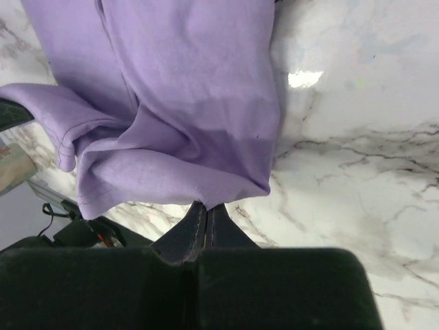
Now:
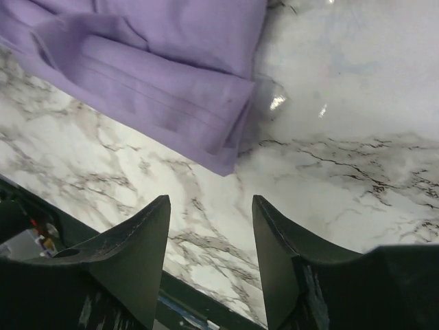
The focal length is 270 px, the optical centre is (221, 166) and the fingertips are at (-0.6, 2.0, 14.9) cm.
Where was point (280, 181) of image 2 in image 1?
[324, 182]
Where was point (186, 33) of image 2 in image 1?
[196, 44]
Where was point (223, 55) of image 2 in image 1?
[238, 60]
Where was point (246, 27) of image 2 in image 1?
[257, 27]
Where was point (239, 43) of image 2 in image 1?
[252, 46]
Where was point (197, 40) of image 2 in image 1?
[209, 49]
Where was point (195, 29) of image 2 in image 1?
[204, 39]
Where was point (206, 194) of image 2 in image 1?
[248, 201]
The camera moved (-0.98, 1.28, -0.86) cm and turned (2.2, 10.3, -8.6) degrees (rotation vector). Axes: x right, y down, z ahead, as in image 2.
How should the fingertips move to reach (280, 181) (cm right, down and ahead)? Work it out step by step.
Same point in image 1: (324, 182)
Lens distortion: small
Corrected for the turn = (324, 182) rotated by (-2.2, -10.3, 8.6) degrees = (268, 202)
Shift in y = 202 - 181 = 21 px
Pixels from centre = 202 - 166 = 36 px
Depth = (focal length * move down - pixels from centre * move ahead) / shift = (270 * 1.28 - 36 * (-0.86)) / 21 = (345.6 - (-30.96)) / 21 = 376.56 / 21 = 17.9 cm
Right of the camera = (x - centre x) * depth / focal length = (280 - 221) * 17.9 / 270 = 3.9 cm
Down from the camera = (y - centre y) * depth / focal length = (181 - 166) * 17.9 / 270 = 1.0 cm
From the fingertips = (right, down, depth) - fingertips = (3.9, 1.0, 17.9) - (-0.6, 2.0, 14.9) = (4.5, -1.0, 3.0) cm
Between the fingers? no
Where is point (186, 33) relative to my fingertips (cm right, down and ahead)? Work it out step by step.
Same point in image 1: (196, 44)
Lens distortion: small
Corrected for the turn = (196, 44) rotated by (-2.2, -10.3, 8.6) degrees = (165, 47)
Shift in x = 165 - 186 = -21 px
Pixels from centre = 165 - 221 = -56 px
Depth = (focal length * move right - pixels from centre * move ahead) / shift = (270 * (-0.98) - (-56) * (-0.86)) / (-21) = (-264.6 - 48.16) / (-21) = -312.76 / (-21) = 14.9 cm
Right of the camera = (x - centre x) * depth / focal length = (186 - 221) * 14.9 / 270 = -1.9 cm
Down from the camera = (y - centre y) * depth / focal length = (33 - 166) * 14.9 / 270 = -7.3 cm
From the fingertips = (right, down, depth) - fingertips = (-1.9, -7.3, 14.9) - (-0.6, 2.0, 14.9) = (-1.3, -9.3, 0.0) cm
Between the fingers? no
